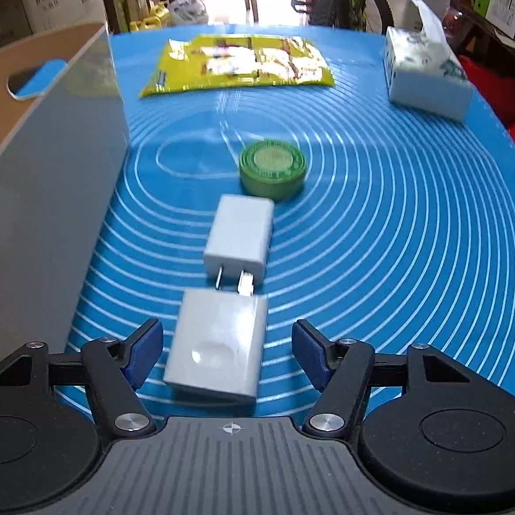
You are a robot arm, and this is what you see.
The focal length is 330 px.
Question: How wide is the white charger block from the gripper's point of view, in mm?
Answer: 43

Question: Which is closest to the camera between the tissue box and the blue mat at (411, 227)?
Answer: blue mat

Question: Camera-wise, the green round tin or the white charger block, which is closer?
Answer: white charger block

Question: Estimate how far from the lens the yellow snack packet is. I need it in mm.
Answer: 349

